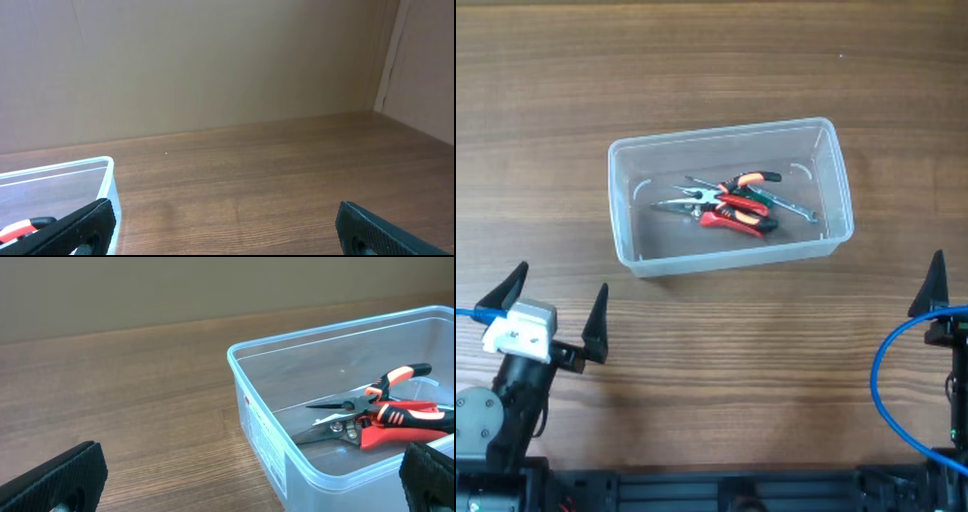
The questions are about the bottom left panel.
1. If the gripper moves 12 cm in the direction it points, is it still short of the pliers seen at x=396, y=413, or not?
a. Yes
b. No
a
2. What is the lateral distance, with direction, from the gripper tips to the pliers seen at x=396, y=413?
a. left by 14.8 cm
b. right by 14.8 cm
b
